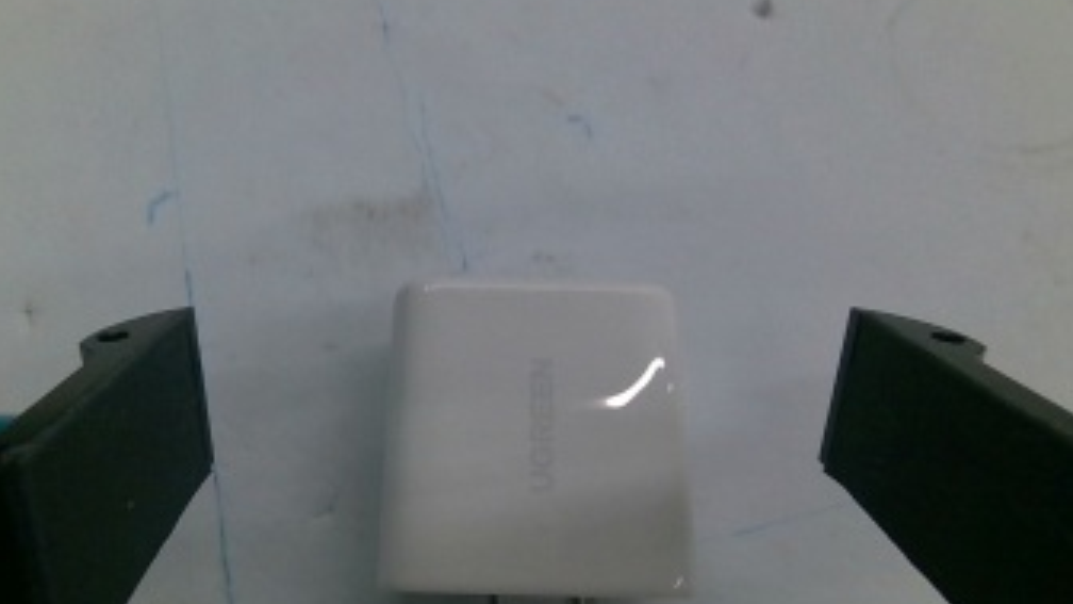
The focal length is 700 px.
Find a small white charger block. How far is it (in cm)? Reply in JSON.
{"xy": [534, 490], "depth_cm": 10.3}
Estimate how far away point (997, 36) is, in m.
0.166
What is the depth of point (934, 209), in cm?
15.0
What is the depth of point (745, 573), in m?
0.124
